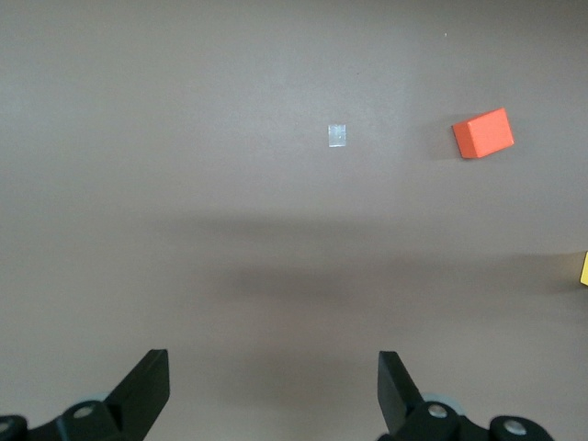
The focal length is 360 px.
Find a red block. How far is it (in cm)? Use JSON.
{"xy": [484, 133], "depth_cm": 45.2}
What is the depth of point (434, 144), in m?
0.500
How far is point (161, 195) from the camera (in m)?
0.519
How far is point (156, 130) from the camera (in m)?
0.501
